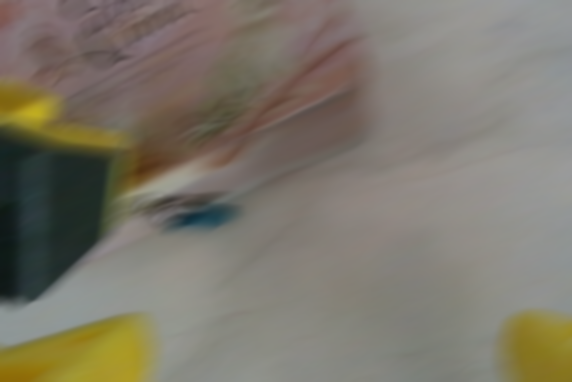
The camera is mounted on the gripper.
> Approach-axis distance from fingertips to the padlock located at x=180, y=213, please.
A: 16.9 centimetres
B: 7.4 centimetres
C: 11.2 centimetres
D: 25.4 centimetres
C
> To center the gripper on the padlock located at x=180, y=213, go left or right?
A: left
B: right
A
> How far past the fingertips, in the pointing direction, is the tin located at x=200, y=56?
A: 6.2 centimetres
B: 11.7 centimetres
B
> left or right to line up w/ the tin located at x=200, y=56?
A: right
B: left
B
